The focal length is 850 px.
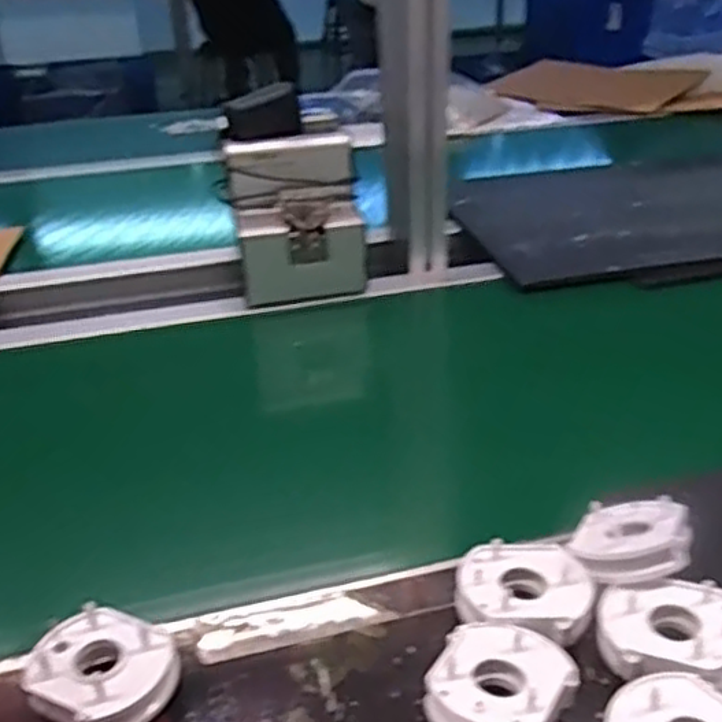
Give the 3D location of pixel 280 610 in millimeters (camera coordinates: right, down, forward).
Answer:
(-47, 145, 491)

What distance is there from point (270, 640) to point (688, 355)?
0.666 m

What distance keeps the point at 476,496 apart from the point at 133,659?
0.703m

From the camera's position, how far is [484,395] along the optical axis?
104.2cm

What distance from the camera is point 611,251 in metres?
0.911

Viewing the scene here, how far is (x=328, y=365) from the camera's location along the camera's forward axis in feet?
3.043

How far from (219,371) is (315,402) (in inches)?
4.78

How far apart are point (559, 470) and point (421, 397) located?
206 millimetres

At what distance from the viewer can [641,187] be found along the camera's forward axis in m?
1.123

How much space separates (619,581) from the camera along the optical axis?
0.451m

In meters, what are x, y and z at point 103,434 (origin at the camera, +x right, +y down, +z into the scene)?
(-0.261, 0.075, 0.874)

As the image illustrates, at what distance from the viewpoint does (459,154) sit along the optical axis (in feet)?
4.287

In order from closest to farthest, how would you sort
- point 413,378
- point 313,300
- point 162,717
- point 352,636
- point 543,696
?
point 543,696, point 162,717, point 352,636, point 313,300, point 413,378

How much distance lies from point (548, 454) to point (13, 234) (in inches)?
28.47

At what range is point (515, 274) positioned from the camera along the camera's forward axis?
2.915 ft

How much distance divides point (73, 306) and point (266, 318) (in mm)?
228

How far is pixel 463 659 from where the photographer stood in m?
0.406

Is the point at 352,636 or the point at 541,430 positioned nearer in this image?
the point at 352,636

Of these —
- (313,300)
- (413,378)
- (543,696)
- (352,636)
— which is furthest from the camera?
(413,378)

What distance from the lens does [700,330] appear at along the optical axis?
928mm

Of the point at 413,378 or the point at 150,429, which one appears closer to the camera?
the point at 150,429

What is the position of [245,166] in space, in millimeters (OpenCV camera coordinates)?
(-112, -190, 853)
